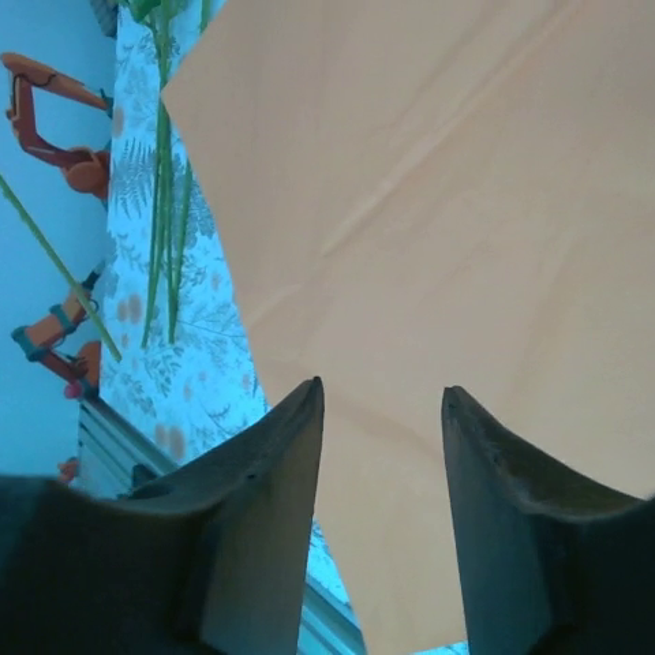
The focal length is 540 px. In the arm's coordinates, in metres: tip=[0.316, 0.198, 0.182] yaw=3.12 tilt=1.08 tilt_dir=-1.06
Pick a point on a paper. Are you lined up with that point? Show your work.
Paper: pixel (541, 205)
Where the gripper would land if lowered vertically: (611, 363)
Offset right in the image ≈ -0.037 m
Offset up in the image ≈ 0.084 m
Image right, in the arm's axes = (cos(yaw), sin(yaw)) = (cos(3.12), sin(3.12)) = (-1.000, 0.022)
Image up, in the arm's axes = (-sin(yaw), cos(yaw)) = (-0.022, -1.000)
Move = offset right × image right + offset up × image up = -0.037 × (-1.000, 0.022) + 0.084 × (-0.022, -1.000) = (0.035, -0.085) m
Goal = tip + move = (0.316, 0.198) + (0.035, -0.085) = (0.351, 0.113) m
Length of the move = √(0.035² + (-0.085)²) = 0.092 m
Lined up (within 0.02 m)? 0.092 ≥ 0.02, so no
